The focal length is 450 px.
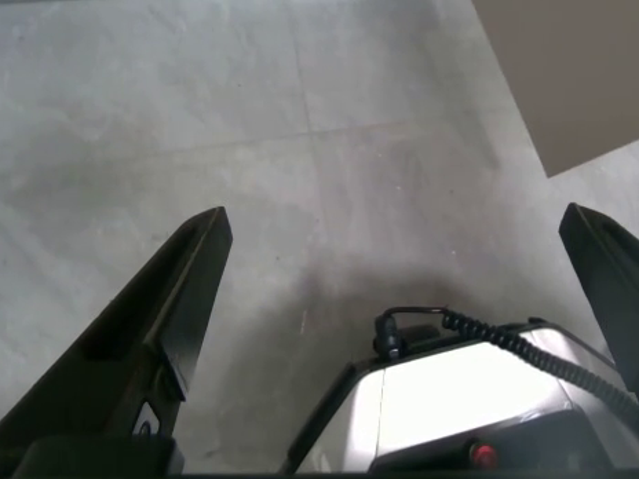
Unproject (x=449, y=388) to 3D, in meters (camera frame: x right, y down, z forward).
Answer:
(0.138, 0.159, 0.466)

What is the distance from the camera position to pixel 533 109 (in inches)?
23.64

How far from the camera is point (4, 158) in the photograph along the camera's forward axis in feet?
2.325

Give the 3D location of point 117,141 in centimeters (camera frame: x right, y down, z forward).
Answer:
(-30.8, -15.1, 72.3)

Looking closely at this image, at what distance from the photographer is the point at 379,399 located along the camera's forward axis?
0.461 m

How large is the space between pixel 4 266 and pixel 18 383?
0.169m

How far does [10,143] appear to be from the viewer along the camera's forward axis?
71.2 cm

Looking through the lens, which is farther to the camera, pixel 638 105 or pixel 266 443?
pixel 266 443

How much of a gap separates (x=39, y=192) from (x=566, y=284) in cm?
86.2

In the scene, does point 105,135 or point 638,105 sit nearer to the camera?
point 638,105

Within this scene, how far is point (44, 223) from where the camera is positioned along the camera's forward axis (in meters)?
0.701

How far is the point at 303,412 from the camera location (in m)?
0.699

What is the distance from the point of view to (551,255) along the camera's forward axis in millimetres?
752

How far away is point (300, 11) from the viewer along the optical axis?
0.761 m

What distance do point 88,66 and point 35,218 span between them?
0.806 ft

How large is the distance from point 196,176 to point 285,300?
0.238m

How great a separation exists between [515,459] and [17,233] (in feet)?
2.410

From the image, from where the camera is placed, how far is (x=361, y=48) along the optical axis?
763 mm

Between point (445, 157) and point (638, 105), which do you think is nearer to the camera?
point (638, 105)

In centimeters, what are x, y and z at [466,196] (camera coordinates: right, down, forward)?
(25.0, -7.4, 74.8)

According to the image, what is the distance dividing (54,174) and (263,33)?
1.283 feet
